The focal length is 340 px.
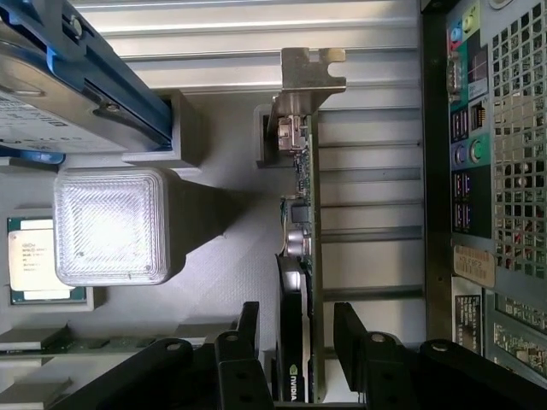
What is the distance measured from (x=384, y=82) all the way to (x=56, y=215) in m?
0.206

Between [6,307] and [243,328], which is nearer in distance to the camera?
[243,328]

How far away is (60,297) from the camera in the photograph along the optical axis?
0.671ft

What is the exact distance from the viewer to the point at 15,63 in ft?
0.290

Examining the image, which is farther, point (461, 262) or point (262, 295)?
point (262, 295)

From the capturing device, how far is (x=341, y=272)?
0.224 metres

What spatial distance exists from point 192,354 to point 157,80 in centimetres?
18.2

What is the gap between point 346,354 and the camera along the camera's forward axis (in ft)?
0.411

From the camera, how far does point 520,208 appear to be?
5.70 inches

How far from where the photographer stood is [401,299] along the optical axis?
0.224 meters

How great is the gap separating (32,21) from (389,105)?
197mm

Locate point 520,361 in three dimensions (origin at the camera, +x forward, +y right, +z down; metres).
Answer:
(0.174, 0.129, 0.080)

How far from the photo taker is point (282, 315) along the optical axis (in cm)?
14.7

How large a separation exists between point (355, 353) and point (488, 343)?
5.33 inches

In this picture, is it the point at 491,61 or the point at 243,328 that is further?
the point at 491,61

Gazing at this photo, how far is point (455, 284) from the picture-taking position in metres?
0.203

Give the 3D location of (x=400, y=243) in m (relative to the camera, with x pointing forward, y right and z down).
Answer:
(0.223, 0.084, 0.023)
